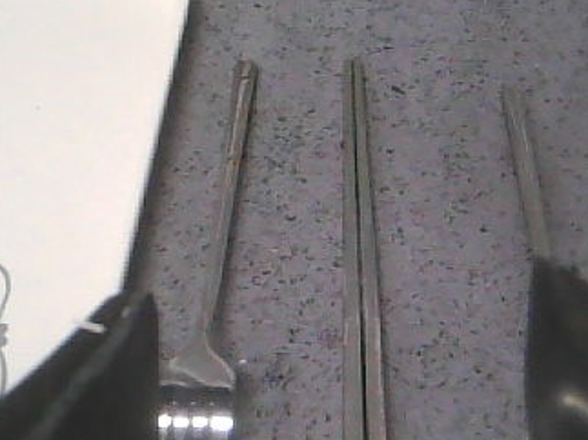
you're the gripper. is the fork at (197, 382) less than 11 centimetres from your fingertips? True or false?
false
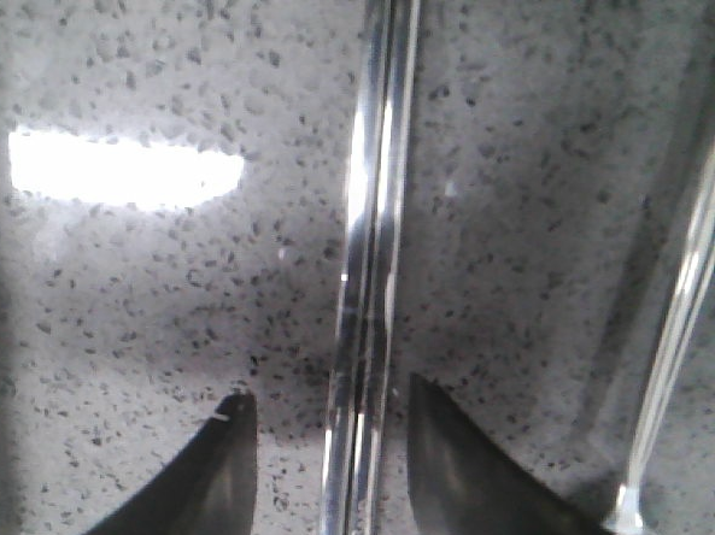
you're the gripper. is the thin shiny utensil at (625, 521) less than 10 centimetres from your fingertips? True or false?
true
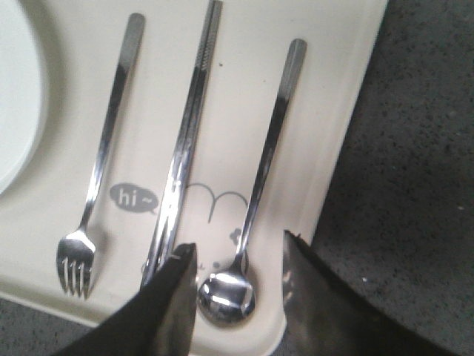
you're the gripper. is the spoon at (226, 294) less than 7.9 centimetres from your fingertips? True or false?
false
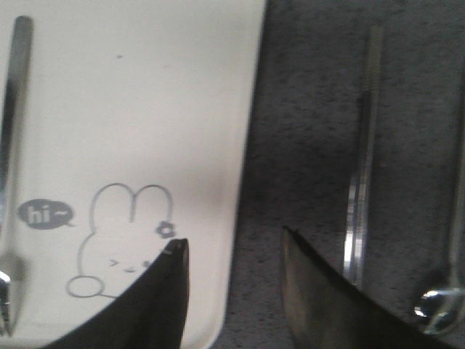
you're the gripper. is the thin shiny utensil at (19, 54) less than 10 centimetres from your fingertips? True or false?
false
